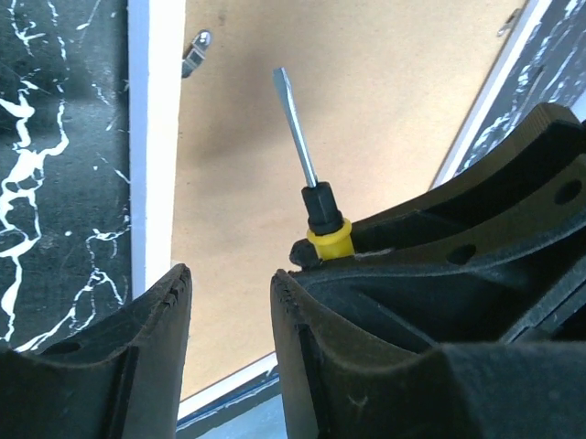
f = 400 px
Turned upside down by a half turn, would the image show the small metal clip at (200, 43) in its right half?
a) yes
b) no
a
If a robot misplaced the yellow-handled screwdriver at (327, 223) onto the small metal clip at (200, 43)'s location, which direction in the image fixes it, right or left?
a) left
b) right
b
